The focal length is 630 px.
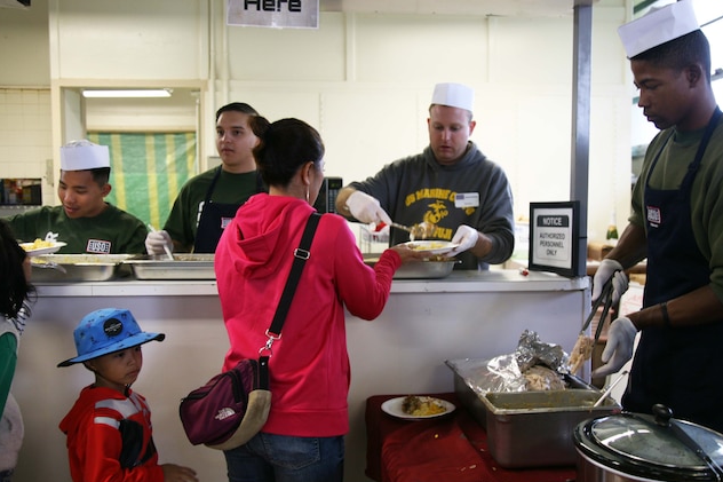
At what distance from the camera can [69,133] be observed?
6.25 m

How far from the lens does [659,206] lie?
5.74 feet

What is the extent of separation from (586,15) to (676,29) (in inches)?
27.9

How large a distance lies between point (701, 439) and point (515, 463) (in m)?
0.49

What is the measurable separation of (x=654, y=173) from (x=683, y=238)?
0.26 metres

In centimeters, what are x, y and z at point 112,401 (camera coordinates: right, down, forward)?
(-70, 45, 182)

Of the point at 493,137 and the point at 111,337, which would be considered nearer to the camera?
the point at 111,337

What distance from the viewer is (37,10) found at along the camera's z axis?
21.6 feet

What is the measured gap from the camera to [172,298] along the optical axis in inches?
85.9

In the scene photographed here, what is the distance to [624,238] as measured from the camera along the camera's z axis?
209cm

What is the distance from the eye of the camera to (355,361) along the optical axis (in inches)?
87.7

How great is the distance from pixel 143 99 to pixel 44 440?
5.09 meters

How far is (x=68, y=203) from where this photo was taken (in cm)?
279

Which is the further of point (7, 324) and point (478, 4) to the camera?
point (478, 4)

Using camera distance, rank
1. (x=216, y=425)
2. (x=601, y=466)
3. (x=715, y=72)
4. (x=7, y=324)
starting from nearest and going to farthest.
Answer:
(x=601, y=466)
(x=216, y=425)
(x=7, y=324)
(x=715, y=72)

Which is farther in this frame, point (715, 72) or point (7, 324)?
point (715, 72)

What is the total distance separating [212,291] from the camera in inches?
84.4

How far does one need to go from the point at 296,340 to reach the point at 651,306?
99 centimetres

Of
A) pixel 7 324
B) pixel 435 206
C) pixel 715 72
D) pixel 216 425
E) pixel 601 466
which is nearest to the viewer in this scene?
pixel 601 466

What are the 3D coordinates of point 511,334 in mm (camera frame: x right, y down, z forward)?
(540, 336, 2246)

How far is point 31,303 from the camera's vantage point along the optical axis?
2.16 meters

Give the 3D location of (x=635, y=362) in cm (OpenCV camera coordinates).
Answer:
(81, 36, 184)

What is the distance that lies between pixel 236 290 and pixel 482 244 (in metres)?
1.03
